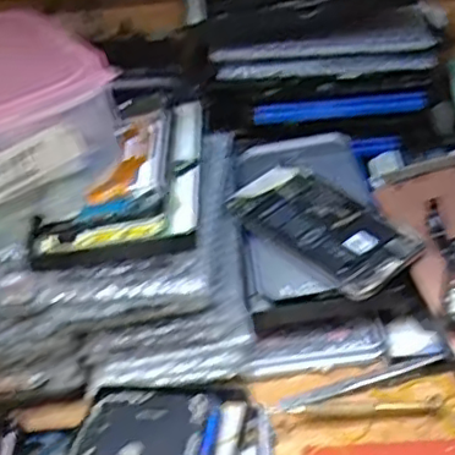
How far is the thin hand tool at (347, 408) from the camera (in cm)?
45.2
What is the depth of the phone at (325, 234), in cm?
51.2
